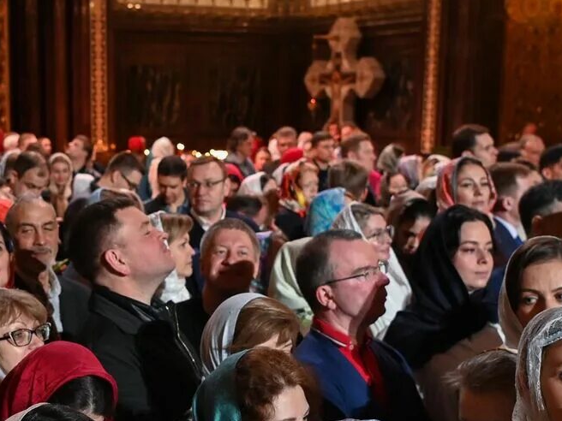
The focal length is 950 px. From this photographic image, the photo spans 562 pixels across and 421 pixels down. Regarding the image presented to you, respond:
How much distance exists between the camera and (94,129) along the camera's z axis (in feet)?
55.8

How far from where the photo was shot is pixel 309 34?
1897 centimetres

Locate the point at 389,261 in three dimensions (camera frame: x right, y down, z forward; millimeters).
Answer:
(530, 261, 4947)

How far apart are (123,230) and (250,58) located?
15276 mm

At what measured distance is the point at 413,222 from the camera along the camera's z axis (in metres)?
5.70

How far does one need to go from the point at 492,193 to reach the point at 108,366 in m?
3.33

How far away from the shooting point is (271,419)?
243 cm

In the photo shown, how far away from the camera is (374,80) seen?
1732 centimetres

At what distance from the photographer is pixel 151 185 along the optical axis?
9.45m

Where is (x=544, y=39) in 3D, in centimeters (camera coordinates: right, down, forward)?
(435, -287, 1712)

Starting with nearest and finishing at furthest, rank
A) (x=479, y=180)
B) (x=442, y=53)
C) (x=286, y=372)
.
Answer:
(x=286, y=372), (x=479, y=180), (x=442, y=53)

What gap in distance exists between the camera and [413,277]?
489cm

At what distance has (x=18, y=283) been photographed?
4839 millimetres

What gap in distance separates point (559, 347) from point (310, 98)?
1665 centimetres

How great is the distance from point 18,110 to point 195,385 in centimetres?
1460

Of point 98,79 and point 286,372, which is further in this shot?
point 98,79

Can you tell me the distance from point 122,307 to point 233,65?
1523cm

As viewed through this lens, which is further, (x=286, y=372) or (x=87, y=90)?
(x=87, y=90)

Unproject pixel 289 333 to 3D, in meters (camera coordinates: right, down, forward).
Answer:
(0.02, 0.42, 3.24)

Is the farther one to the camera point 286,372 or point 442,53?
point 442,53

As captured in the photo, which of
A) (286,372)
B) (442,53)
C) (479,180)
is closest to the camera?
(286,372)

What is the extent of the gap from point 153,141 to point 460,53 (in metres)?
5.50

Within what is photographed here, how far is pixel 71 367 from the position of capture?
2718mm
